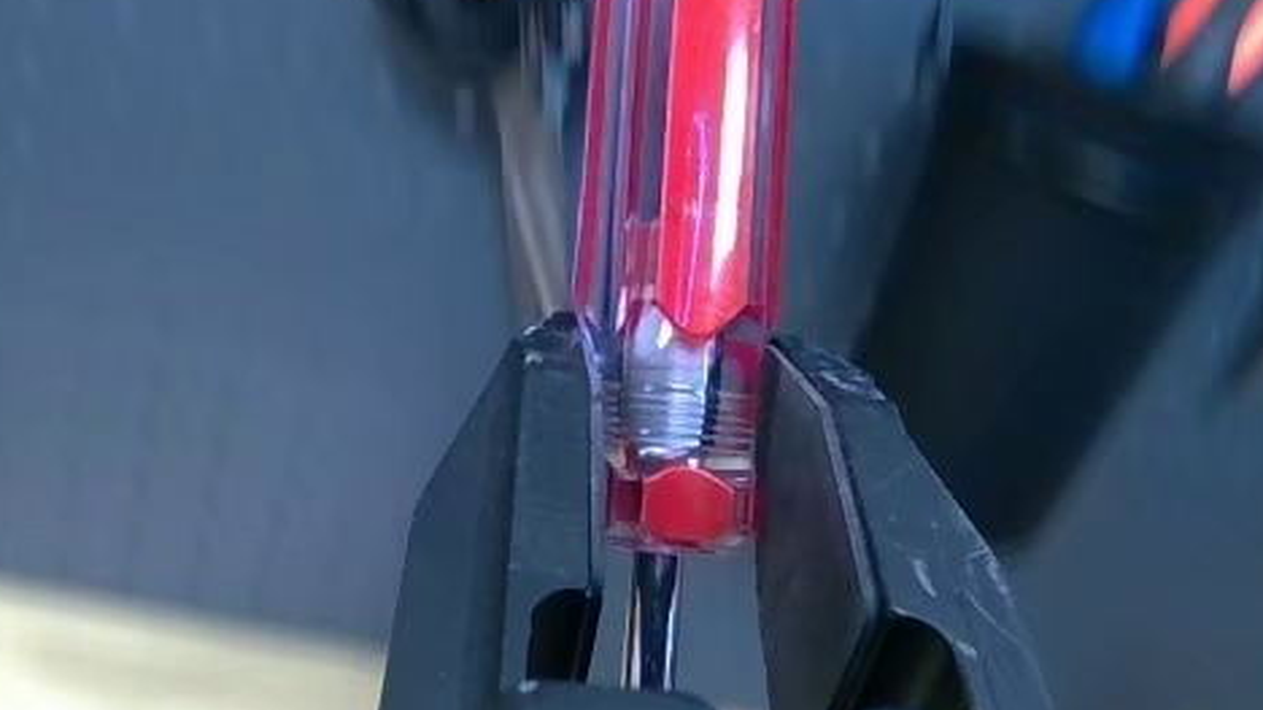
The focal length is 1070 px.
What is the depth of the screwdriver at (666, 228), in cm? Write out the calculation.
True size ≈ 2.4 cm
Edges: (582, 223), (781, 235)
Size in the image = √((781 − 582)² + (235 − 223)²) = 199 px
Depth = focal length × true size ÷ size in the image = 1070 × 2.4 ÷ 199 = 12.9 cm
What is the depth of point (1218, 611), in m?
0.422
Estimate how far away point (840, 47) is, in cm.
30.3
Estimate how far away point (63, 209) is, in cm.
31.2
